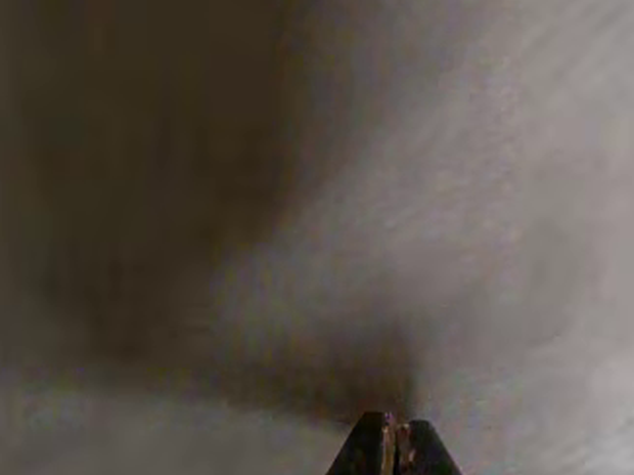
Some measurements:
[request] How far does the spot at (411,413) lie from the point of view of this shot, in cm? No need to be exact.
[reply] Approximately 10 centimeters
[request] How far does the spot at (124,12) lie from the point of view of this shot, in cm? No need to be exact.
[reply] Approximately 8 centimeters
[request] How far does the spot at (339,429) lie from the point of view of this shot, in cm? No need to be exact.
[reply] Approximately 10 centimeters
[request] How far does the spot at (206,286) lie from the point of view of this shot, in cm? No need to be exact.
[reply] Approximately 10 centimeters
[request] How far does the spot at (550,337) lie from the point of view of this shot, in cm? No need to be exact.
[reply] Approximately 10 centimeters
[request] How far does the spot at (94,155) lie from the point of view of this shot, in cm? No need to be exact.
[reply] Approximately 9 centimeters
